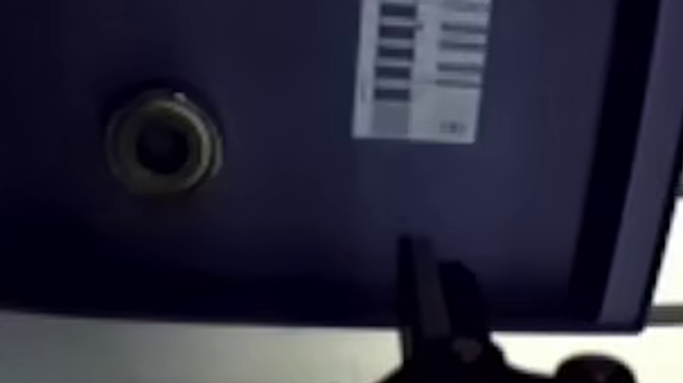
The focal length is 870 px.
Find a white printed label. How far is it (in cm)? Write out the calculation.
Position in the image: (424, 10)
Endpoints: (360, 51), (486, 59)
Size in pixels = sqrt((486 - 360)**2 + (59 - 51)**2) = 126 px
Actual size ~ 3.6 cm
Distance from the camera = focal length * actual size / size in pixels = 870 * 3.6 / 126 = 24.9 cm
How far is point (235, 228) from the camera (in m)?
0.263
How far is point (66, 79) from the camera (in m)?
0.244
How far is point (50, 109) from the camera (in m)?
0.248
